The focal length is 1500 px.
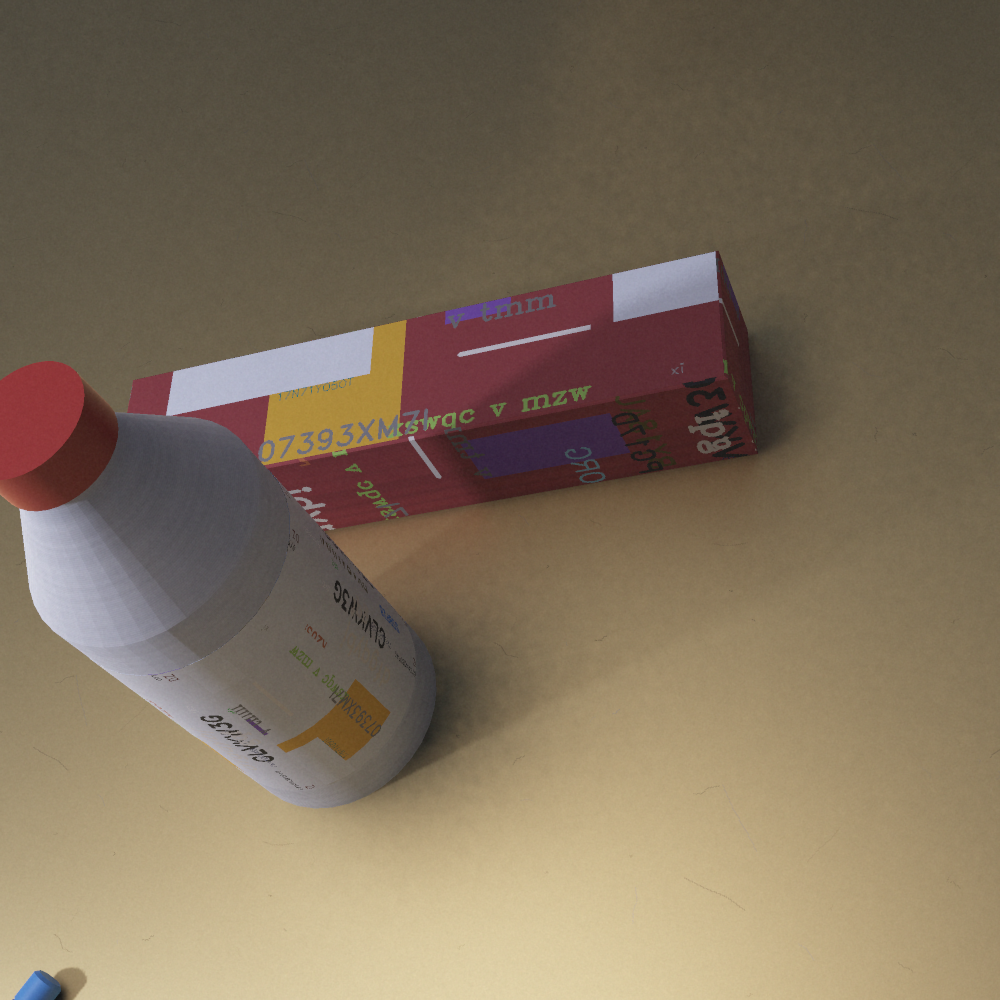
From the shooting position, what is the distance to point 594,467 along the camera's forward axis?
1.444 ft

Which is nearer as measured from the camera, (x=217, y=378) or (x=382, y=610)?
(x=382, y=610)

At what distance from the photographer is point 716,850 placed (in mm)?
378

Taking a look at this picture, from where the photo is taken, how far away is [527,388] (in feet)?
1.390

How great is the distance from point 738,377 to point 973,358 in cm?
6.7

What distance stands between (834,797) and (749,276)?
0.562ft

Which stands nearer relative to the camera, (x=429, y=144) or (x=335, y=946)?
(x=335, y=946)

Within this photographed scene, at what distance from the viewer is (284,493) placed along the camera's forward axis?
366 millimetres

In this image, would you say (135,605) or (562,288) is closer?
(135,605)

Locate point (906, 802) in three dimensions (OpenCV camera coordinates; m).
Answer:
(0.099, 0.074, 0.367)

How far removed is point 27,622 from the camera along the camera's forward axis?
500 mm

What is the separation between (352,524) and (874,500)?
0.526 ft

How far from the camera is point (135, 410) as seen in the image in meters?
0.476

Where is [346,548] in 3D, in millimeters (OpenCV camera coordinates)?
(-48, 15, 469)

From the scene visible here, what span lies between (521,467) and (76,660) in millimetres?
161

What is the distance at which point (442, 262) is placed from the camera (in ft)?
1.699

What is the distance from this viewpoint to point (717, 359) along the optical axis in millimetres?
405

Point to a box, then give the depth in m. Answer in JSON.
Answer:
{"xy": [490, 396], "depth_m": 0.427}
